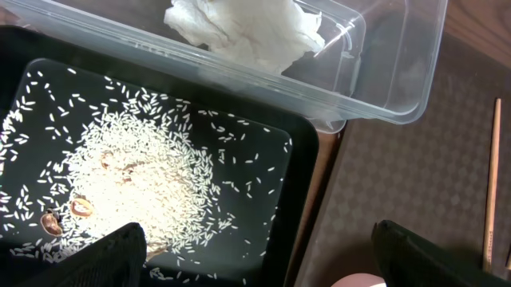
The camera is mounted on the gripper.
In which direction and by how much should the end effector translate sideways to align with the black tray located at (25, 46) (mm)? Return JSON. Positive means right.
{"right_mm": -184}
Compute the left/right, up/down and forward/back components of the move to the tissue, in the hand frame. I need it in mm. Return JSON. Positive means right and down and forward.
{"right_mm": 3, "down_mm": -60, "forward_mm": 185}
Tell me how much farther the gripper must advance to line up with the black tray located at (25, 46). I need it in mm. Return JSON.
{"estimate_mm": 146}
